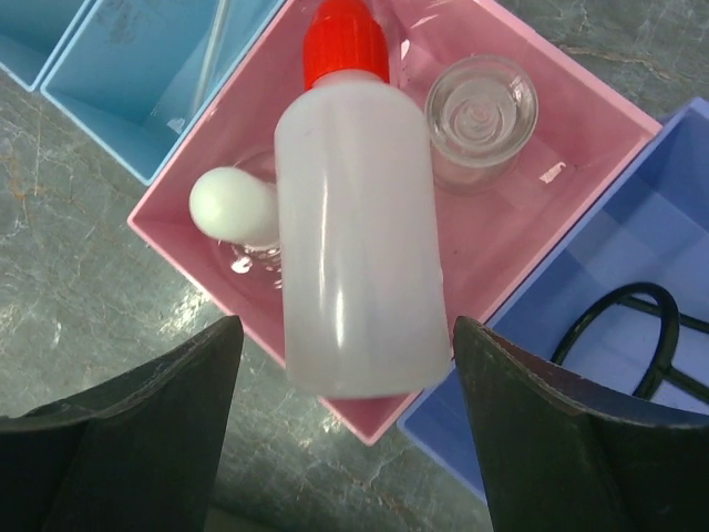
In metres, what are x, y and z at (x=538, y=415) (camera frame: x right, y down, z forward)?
(0.036, 0.028, 0.083)

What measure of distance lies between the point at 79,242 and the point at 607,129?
309 millimetres

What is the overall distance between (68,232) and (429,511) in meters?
0.29

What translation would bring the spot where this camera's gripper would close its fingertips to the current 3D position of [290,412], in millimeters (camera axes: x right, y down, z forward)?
(-36, 69, 116)

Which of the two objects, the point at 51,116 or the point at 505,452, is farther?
the point at 51,116

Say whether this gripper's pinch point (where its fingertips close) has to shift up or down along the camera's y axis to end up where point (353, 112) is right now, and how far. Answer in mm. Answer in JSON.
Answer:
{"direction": "up", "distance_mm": 71}

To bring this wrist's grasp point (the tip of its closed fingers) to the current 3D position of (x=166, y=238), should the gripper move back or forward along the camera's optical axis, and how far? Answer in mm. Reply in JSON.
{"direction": "forward", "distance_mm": 52}

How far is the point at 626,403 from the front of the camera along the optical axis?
74 millimetres

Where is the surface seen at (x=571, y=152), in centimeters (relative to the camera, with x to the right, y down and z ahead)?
(10.9, -5.7, 21.5)

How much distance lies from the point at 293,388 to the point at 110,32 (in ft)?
0.70

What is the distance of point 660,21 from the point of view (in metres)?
0.22

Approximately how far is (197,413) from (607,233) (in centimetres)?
21.5

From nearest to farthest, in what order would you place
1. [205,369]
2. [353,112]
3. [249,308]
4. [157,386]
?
[157,386]
[205,369]
[353,112]
[249,308]

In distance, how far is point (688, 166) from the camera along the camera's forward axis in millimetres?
182

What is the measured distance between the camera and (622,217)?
223mm

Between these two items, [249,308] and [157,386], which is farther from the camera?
[249,308]

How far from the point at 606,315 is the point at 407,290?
0.15 m

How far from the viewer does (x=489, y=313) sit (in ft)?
0.56

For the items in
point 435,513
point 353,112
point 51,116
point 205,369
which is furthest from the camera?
point 51,116

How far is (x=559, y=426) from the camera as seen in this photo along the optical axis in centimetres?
7.4

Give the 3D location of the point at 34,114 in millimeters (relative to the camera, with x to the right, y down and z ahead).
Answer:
(-214, -102, 288)

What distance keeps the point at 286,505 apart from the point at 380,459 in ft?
0.22

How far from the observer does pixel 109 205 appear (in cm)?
28.1

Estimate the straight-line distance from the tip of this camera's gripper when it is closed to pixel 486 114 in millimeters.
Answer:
89

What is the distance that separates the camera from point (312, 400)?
0.26 meters

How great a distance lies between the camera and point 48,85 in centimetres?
20.1
